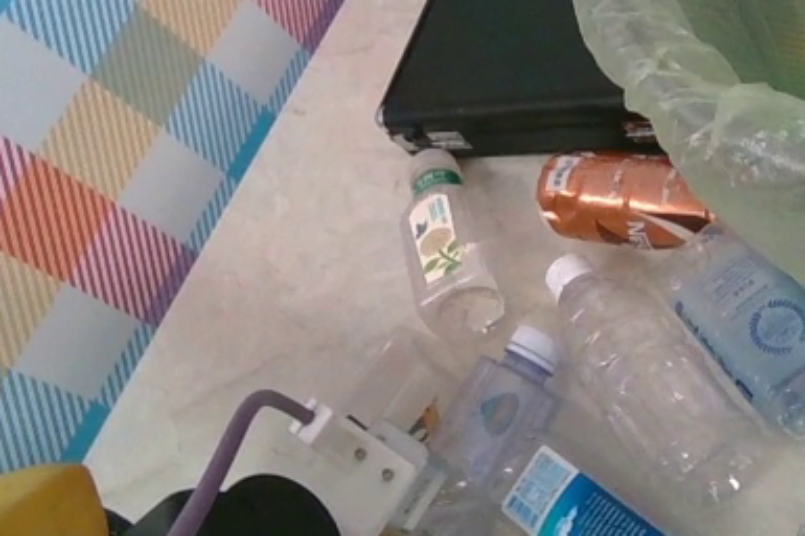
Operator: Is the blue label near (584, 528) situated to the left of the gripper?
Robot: nope
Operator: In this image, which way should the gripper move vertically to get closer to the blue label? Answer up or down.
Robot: down
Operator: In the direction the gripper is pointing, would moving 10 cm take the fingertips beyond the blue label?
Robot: nope
